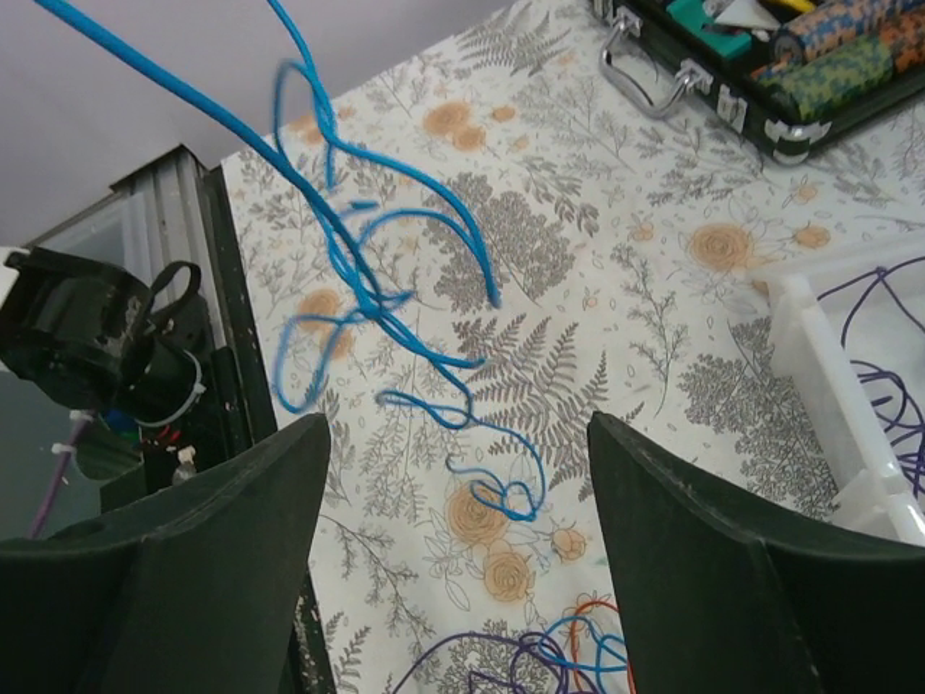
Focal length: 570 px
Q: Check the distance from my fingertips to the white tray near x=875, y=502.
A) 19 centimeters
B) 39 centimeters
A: A) 19 centimeters
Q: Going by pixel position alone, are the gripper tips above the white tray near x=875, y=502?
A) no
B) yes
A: B) yes
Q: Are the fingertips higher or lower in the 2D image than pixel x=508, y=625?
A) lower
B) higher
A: B) higher
